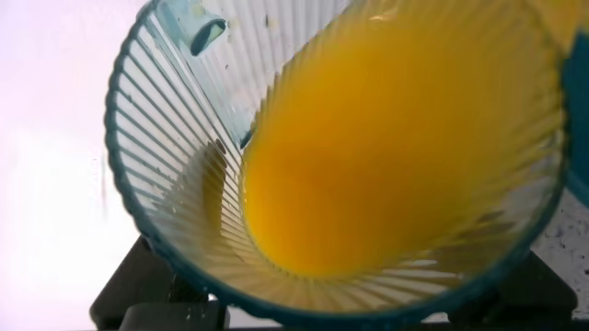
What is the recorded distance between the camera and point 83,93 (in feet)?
0.848

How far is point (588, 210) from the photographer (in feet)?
0.533

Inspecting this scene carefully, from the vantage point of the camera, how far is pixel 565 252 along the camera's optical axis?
17.3 cm

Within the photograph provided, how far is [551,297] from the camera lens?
0.213 ft

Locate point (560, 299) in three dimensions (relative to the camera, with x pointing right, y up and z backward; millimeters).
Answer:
(60, -30, -64)

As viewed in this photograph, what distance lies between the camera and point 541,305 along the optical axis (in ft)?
0.211

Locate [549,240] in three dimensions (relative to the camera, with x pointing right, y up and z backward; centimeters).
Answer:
(15.8, -4.6, -17.8)

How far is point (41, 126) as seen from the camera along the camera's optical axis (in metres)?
0.263

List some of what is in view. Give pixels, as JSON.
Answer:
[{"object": "ribbed clear cup", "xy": [175, 192]}, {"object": "liquid", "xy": [386, 146]}]

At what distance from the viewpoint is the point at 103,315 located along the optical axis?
0.064m

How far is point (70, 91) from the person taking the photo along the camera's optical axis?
25.9cm
